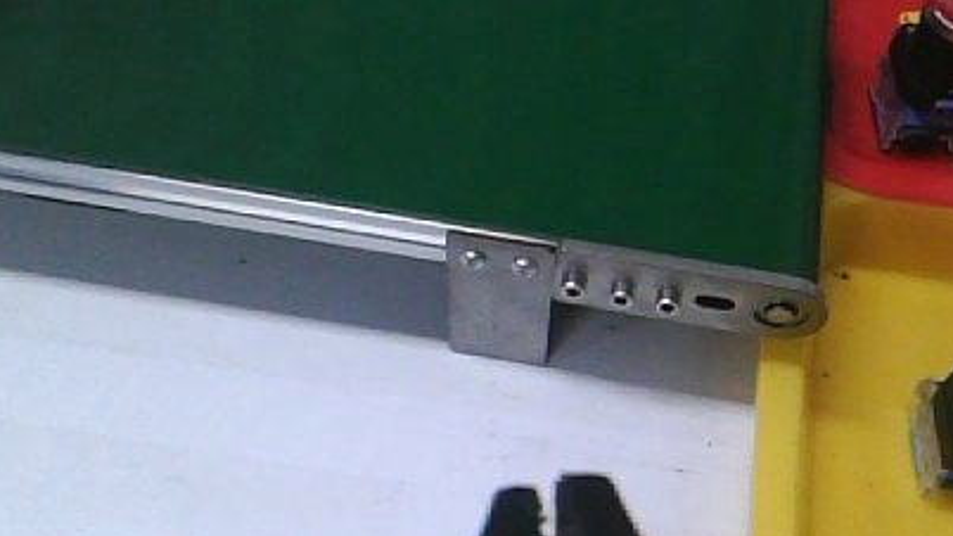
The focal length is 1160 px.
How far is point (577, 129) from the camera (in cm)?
36.8
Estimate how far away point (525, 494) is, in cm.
10.9
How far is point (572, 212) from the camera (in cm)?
34.9
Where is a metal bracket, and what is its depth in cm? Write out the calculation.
Location: (499, 276)
Endpoints: (449, 293), (550, 301)
Apparent size = √((550 - 449)² + (301 - 293)²) = 101 px
True size ≈ 3.3 cm
Distance = focal length × true size / apparent size = 1160 × 3.3 / 101 = 37.9 cm
